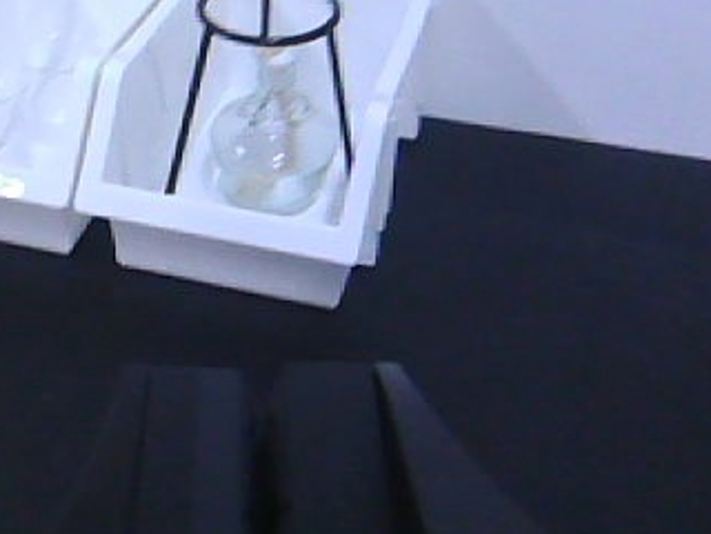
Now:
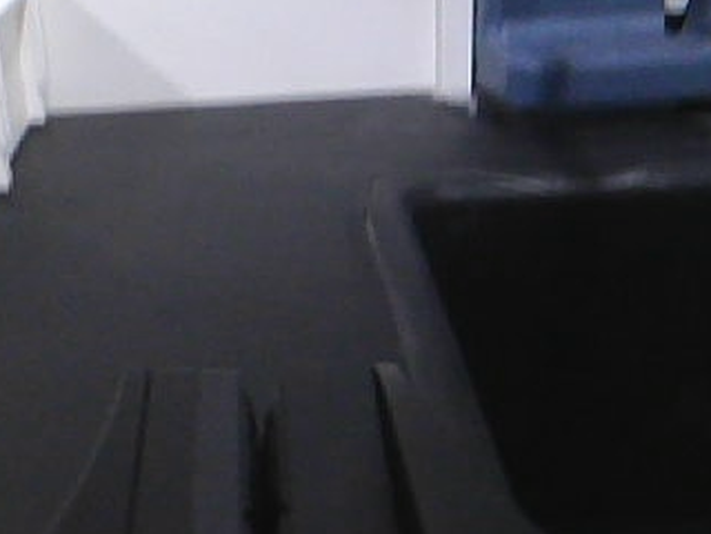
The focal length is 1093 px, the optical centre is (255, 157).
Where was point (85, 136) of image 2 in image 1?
[461, 176]
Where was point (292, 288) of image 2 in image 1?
out of view
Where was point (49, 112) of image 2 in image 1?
[423, 116]
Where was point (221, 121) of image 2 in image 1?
[627, 188]
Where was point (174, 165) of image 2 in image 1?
[570, 266]
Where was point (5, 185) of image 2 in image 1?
[371, 257]
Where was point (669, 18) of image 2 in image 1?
out of view
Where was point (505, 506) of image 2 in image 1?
on the gripper
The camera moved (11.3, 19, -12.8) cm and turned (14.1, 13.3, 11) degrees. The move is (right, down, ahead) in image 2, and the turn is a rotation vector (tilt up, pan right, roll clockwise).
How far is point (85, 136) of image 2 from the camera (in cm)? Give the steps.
Match in image 1: (461, 176)
Lens distortion: small
Corrected for the turn = (461, 176) rotated by (-14.1, -13.3, -11) degrees = (234, 432)
Shift in y = 432 - 136 = 296 px
Pixels from centre = 432 - 157 = 275 px
Depth = (focal length · move down - pixels from centre · move ahead) / shift = (1093 · 19 - 275 · (-12.8)) / 296 = (20767 - (-3520)) / 296 = 24287 / 296 = 82.1 cm
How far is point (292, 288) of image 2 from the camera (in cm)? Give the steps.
Match in image 1: out of view, so can't triangulate
Depth by eye ≈ 57.6 cm
